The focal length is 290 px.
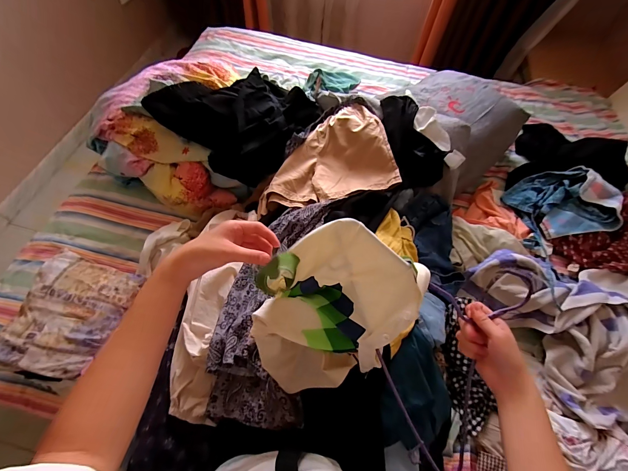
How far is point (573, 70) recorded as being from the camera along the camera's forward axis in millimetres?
1760

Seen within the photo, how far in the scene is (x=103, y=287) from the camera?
0.748 metres

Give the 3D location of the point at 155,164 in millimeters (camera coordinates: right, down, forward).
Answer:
(-508, -227, 926)

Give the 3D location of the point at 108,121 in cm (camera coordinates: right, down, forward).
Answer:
(-68.6, -37.9, 96.4)

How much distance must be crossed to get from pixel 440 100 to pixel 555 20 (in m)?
1.103

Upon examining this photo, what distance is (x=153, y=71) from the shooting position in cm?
104.7

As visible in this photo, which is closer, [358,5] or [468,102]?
[468,102]

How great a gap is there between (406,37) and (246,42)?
1155 mm

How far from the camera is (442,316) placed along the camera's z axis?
0.677 meters

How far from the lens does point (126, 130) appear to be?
3.024ft

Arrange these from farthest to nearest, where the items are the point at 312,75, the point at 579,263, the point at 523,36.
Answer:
the point at 523,36 > the point at 312,75 > the point at 579,263

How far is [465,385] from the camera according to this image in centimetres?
74.3

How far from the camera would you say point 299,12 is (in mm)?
2040

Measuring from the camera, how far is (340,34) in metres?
2.041

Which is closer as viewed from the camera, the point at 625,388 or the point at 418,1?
the point at 625,388

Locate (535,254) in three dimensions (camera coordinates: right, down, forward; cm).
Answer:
(70.0, 6.0, 91.5)

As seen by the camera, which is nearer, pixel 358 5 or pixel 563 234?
pixel 563 234

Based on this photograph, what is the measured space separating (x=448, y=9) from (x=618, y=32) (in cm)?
88.2

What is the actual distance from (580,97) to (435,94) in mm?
797

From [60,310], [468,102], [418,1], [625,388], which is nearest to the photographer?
[60,310]

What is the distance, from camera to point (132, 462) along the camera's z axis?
61.8cm

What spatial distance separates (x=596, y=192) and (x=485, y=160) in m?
0.351

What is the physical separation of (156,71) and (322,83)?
0.665 metres
